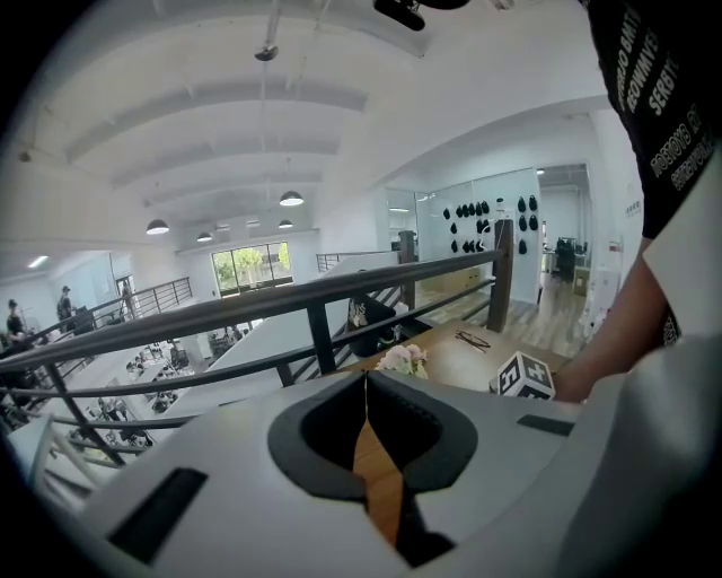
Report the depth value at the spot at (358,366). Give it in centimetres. roughly 54.2 centimetres
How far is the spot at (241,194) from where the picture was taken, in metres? roughly 4.176 metres
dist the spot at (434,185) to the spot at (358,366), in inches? roughly 167.0 inches
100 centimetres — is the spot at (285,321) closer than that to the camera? no
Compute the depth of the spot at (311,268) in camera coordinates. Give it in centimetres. roughly 620.7 centimetres
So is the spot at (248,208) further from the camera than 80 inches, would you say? yes
